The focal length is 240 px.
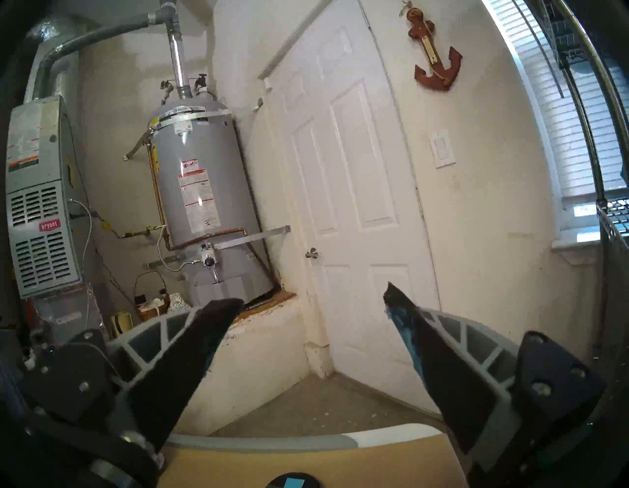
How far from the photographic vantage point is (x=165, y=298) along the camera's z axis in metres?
1.50

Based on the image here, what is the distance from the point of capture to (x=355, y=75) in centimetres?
96.3

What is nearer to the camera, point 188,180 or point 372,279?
point 372,279

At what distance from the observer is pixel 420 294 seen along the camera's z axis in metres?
0.96

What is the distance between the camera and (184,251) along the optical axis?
58.55 inches

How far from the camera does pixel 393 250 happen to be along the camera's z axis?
3.342ft

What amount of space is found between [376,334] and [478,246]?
72.1 cm

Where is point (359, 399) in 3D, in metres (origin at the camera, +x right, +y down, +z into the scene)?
(0.282, 0.946, 1.301)

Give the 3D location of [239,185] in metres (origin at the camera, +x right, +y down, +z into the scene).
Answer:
(-0.510, -0.377, 1.678)

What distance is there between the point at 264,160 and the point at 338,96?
0.74 metres

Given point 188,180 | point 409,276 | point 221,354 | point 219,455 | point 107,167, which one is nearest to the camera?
point 219,455

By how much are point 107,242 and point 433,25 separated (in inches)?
86.37

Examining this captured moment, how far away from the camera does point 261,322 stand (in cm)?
146.5

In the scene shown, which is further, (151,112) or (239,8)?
(151,112)

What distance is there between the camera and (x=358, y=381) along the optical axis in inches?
56.60

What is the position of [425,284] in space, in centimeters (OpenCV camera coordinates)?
(45.7, 18.7, 92.9)

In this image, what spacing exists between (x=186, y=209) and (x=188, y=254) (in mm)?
283

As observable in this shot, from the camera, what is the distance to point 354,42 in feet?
3.01

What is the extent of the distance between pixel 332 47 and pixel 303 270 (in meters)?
1.24

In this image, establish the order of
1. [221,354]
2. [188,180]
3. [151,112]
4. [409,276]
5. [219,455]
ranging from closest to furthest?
[219,455]
[409,276]
[221,354]
[188,180]
[151,112]

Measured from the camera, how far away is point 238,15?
1520mm

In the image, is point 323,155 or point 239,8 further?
point 239,8

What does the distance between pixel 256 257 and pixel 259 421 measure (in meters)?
1.02
